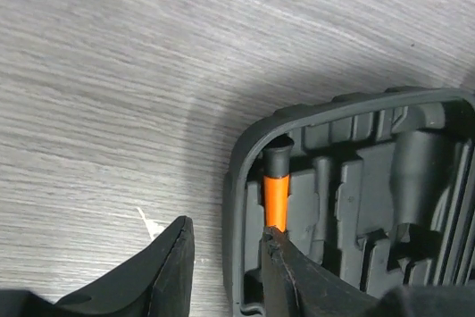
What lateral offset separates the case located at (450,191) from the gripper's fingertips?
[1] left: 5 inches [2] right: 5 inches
2
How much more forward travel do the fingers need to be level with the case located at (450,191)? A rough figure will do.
2 inches
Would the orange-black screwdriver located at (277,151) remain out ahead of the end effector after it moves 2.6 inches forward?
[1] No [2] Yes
1
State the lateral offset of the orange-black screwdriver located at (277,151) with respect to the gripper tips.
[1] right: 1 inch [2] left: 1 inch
1
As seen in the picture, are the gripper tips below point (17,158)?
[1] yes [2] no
1
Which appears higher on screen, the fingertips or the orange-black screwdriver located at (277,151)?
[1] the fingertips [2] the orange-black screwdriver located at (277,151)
2
